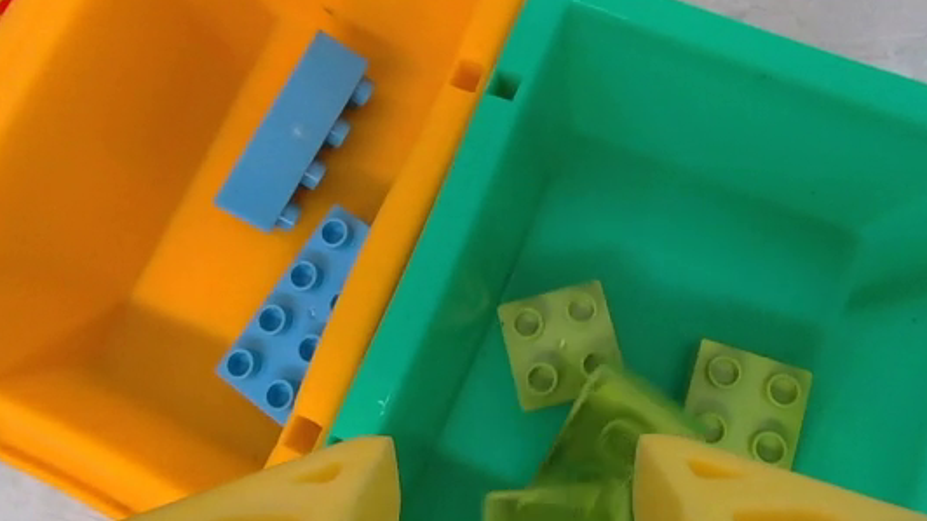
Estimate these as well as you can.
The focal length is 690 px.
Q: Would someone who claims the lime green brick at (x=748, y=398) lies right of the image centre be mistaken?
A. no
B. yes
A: A
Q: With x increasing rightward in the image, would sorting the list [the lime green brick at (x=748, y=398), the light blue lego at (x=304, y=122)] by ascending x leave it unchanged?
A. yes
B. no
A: B
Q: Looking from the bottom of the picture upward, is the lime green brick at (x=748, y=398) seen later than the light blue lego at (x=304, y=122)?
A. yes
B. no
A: B
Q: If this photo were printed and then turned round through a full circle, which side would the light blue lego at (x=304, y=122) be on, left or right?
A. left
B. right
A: A
